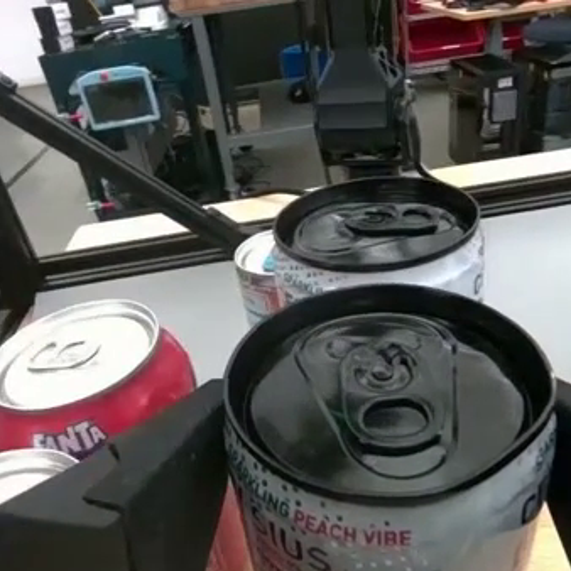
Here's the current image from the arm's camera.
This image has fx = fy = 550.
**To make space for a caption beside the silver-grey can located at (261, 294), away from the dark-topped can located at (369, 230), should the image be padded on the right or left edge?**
Left

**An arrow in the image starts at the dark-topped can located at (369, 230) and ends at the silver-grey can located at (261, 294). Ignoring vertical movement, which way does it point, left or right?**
Left

